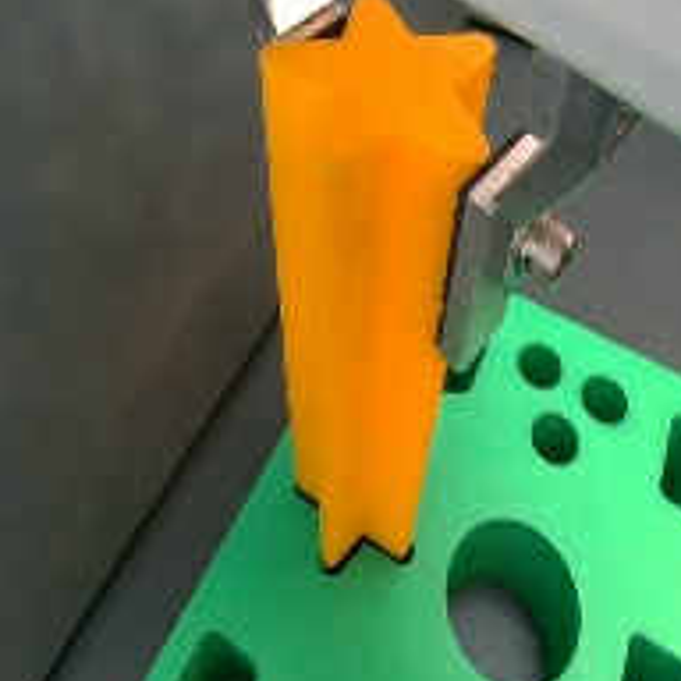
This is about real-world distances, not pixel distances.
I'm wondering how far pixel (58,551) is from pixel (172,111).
18.5 centimeters
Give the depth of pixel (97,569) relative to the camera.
26.6 centimeters
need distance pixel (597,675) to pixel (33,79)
31.6 centimeters
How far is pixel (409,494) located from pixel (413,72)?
10.5 centimeters
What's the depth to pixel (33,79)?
27.2 centimeters
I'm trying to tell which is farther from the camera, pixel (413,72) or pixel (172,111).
pixel (172,111)
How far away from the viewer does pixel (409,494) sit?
18.6 centimeters
